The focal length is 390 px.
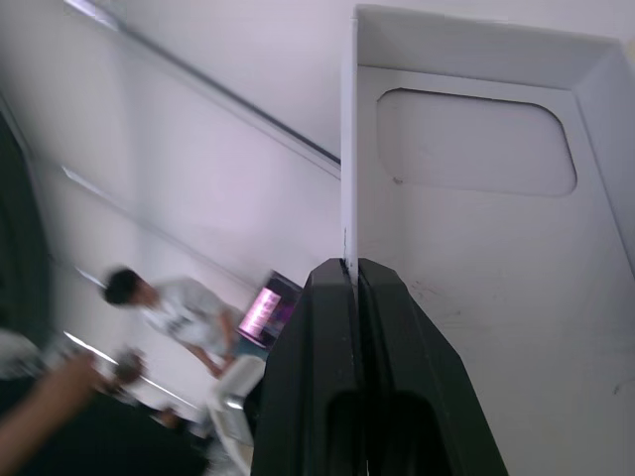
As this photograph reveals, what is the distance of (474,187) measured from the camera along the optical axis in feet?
0.448

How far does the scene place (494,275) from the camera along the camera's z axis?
0.397ft

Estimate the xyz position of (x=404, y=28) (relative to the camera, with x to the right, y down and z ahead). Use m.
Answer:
(0.033, -0.075, 0.139)

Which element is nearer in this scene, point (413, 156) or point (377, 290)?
point (377, 290)

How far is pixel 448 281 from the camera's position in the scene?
0.388 ft

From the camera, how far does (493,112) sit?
0.153 m

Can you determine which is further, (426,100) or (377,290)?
(426,100)

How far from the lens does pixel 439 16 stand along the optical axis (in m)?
0.135

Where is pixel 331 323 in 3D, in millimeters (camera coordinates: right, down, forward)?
(3, 15, 70)

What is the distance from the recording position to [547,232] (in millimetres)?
132

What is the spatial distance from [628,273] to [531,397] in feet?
0.201

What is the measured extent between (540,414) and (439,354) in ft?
0.207

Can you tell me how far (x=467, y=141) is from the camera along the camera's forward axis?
0.146 m

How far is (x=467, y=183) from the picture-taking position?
0.449ft

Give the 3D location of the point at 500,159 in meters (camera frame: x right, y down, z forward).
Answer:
(0.070, -0.029, 0.144)

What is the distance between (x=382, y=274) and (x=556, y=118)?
0.125m

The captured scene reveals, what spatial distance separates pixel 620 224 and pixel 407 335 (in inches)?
4.77

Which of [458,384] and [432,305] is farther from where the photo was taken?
[432,305]

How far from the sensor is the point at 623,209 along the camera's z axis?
13.9cm

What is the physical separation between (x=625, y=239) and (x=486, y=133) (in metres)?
0.061
